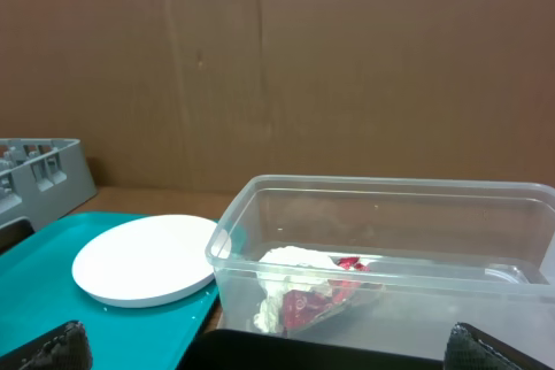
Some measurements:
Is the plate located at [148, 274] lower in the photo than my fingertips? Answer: no
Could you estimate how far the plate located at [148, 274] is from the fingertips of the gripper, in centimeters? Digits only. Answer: 37.3
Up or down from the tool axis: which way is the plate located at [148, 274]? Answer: down
